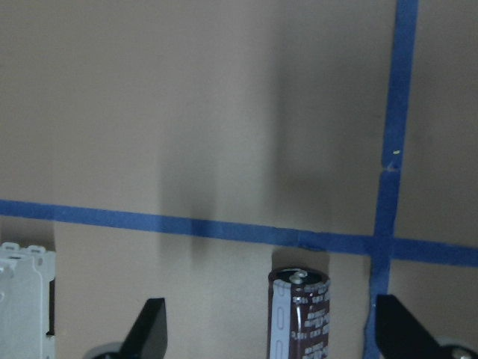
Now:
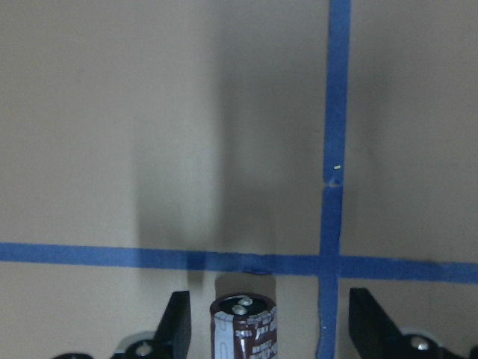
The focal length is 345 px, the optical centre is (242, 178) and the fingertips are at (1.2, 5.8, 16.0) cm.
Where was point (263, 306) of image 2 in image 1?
[318, 279]
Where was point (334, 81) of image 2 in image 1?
[398, 68]
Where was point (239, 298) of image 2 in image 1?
[294, 271]
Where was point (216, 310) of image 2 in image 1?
[274, 278]
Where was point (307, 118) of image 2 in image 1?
[368, 104]
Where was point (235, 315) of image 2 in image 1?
[292, 283]
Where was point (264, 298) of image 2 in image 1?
[318, 272]
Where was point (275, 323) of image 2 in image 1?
[329, 295]
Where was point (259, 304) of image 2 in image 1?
[314, 276]
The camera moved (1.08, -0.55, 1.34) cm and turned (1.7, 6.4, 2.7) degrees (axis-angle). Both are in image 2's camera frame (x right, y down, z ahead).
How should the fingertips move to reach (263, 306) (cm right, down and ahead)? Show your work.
Same point in image 1: (318, 279)
Lens distortion: small
With the camera's turn undone = (318, 279) rotated by (-1.7, -6.4, -2.7) degrees = (284, 285)
Parallax in x = 284 - 263 = 21 px
Pixels from centre = 284 - 242 = 42 px
Depth = (focal length * move right - pixels from centre * move ahead) / parallax = (345 * 1.08 - 42 * 1.34) / 21 = (372.6 - 56.28) / 21 = 316.32 / 21 = 15.1 cm
Right of the camera = (x - centre x) * depth / focal length = (263 - 242) * 15.1 / 345 = 0.9 cm
Down from the camera = (y - centre y) * depth / focal length = (306 - 178) * 15.1 / 345 = 5.6 cm
From the fingertips = (right, down, depth) - fingertips = (0.9, 5.6, 15.1) - (1.2, 5.8, 16.0) = (-0.3, -0.2, -0.9) cm
Between the fingers? yes
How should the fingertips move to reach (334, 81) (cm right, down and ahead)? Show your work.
Same point in image 1: (398, 68)
Lens distortion: small
With the camera's turn undone = (398, 68) rotated by (-1.7, -6.4, -2.7) degrees = (348, 78)
Parallax in x = 348 - 334 = 14 px
Pixels from centre = 348 - 242 = 106 px
Depth = (focal length * move right - pixels from centre * move ahead) / parallax = (345 * 1.08 - 106 * 1.34) / 14 = (372.6 - 142.04) / 14 = 230.56 / 14 = 16.5 cm
Right of the camera = (x - centre x) * depth / focal length = (334 - 242) * 16.5 / 345 = 4.4 cm
Down from the camera = (y - centre y) * depth / focal length = (81 - 178) * 16.5 / 345 = -4.6 cm
From the fingertips = (right, down, depth) - fingertips = (4.4, -4.6, 16.5) - (1.2, 5.8, 16.0) = (3.2, -10.4, 0.5) cm
Between the fingers? no
